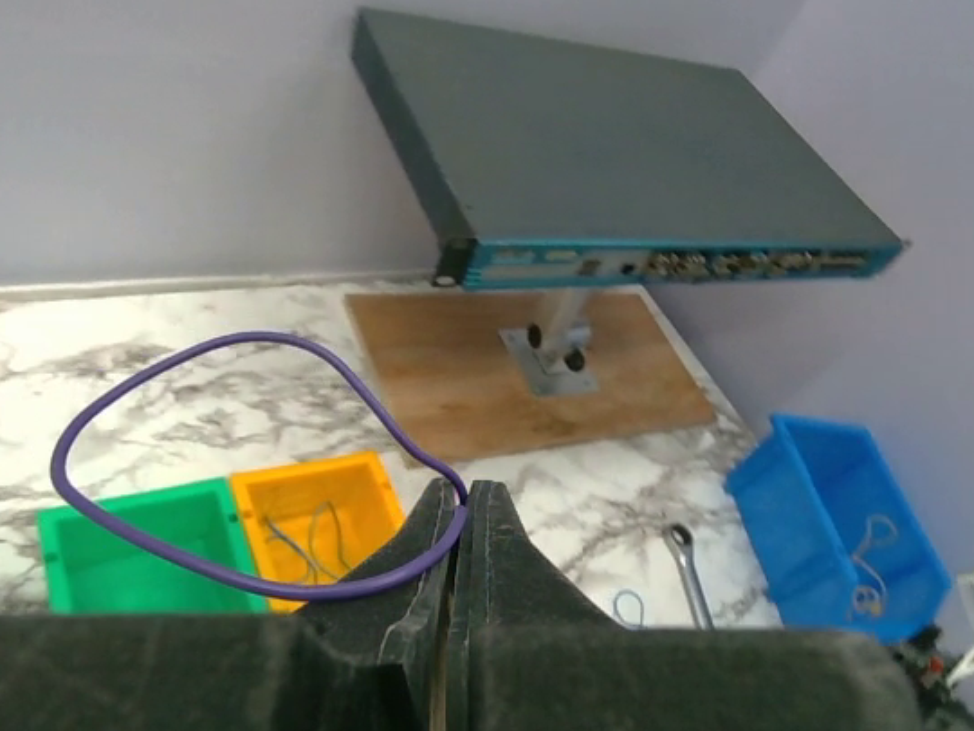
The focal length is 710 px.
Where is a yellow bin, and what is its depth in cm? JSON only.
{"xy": [312, 517], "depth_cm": 60.3}
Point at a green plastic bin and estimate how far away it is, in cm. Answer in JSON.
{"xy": [96, 573], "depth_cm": 50.9}
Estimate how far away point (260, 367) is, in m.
0.686
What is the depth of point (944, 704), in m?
0.404
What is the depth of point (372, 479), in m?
0.571
